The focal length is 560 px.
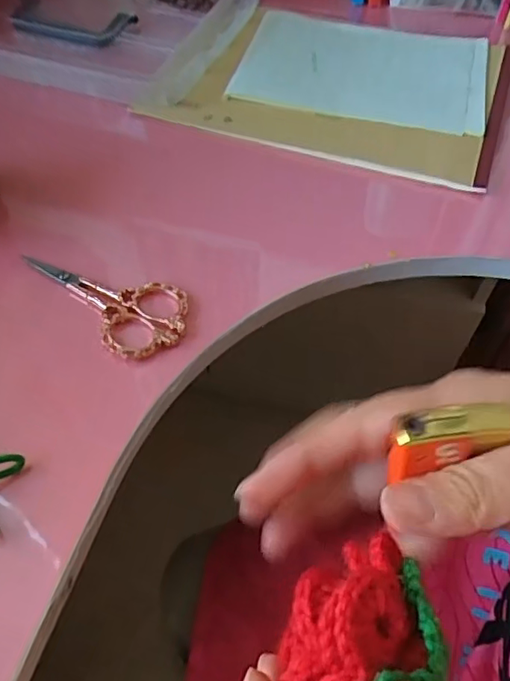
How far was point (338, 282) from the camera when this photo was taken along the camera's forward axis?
1.093 ft

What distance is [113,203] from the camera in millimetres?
712

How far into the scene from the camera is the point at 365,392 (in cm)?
98.2

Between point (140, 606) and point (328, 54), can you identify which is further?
point (140, 606)

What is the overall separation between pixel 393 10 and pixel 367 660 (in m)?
0.55

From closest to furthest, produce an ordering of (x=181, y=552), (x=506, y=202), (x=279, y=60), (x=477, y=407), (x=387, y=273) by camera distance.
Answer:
(x=477, y=407) < (x=387, y=273) < (x=279, y=60) < (x=181, y=552) < (x=506, y=202)

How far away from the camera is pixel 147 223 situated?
73.4cm

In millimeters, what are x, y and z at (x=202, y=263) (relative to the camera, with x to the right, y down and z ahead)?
(-74, -108, 789)

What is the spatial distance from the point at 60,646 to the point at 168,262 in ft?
1.93

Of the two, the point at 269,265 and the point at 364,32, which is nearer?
the point at 364,32

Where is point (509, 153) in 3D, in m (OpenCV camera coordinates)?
(0.254, -0.186, 0.561)

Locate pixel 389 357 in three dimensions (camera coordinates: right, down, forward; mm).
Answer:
(225, 29, 932)

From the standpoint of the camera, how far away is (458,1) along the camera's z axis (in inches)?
19.38

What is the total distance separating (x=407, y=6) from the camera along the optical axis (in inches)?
20.42

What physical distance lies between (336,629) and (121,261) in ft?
2.26

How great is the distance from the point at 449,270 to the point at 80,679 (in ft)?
2.66

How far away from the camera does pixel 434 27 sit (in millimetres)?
528

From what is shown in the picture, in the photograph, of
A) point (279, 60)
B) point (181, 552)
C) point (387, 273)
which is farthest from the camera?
point (181, 552)

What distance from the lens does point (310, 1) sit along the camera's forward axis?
1.807 feet

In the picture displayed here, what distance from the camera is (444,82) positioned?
1.409ft

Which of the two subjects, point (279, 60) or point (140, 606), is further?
point (140, 606)

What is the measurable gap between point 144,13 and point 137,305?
1.092ft

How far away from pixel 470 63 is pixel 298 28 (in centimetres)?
14.4
